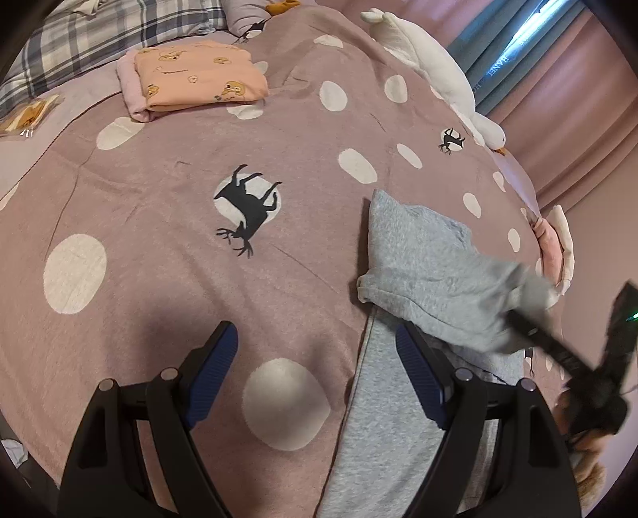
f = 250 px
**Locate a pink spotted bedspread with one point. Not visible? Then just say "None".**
[167, 223]

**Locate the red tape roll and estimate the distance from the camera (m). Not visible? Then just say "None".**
None

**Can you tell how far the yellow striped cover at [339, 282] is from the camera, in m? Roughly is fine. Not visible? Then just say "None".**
None

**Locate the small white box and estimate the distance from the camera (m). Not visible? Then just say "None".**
None

